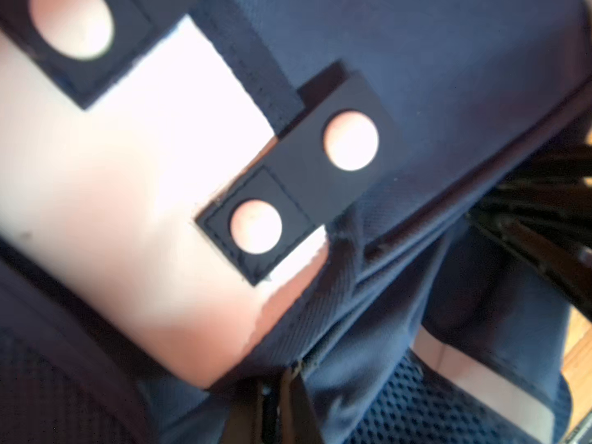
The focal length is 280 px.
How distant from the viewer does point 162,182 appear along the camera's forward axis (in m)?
0.063

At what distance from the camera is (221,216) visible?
0.067 metres

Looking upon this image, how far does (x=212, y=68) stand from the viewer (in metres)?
0.061

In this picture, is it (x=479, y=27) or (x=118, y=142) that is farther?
(x=479, y=27)

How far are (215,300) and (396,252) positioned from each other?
0.182 feet

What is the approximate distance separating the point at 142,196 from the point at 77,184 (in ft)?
0.045

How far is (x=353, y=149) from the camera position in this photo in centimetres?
6.9

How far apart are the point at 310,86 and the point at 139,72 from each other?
4.1 cm

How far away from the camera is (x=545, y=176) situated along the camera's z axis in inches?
3.78

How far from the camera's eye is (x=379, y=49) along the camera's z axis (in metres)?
0.075

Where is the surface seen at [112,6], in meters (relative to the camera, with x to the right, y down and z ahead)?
(-0.036, -0.039, 0.049)

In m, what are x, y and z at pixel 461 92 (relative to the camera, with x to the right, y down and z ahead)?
(0.047, -0.036, 0.084)

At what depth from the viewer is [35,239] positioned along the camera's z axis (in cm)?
5.8

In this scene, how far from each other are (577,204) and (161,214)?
0.116 meters

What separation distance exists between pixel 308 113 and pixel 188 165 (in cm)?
3.2

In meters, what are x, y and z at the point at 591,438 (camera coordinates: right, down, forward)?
(0.238, 0.165, 0.258)

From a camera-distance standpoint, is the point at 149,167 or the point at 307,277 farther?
the point at 307,277

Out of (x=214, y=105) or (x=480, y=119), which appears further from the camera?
(x=480, y=119)

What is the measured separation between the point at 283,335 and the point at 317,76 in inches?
2.64

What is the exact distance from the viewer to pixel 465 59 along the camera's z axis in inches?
3.26

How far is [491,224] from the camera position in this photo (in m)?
0.107
